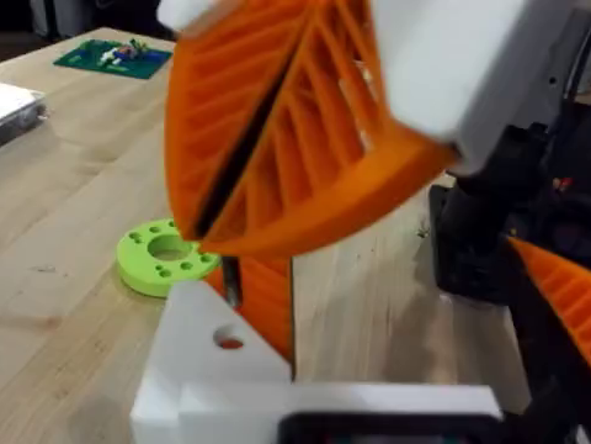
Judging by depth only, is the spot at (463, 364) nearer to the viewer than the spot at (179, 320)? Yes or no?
no
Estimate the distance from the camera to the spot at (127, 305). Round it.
approx. 35 centimetres
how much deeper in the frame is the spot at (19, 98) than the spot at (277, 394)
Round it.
approx. 46 centimetres
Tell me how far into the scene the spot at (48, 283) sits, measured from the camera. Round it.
approx. 36 centimetres
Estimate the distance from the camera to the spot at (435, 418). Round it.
approx. 8 centimetres
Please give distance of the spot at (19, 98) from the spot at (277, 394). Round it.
approx. 60 centimetres
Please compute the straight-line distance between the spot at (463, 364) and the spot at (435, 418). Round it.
approx. 30 centimetres
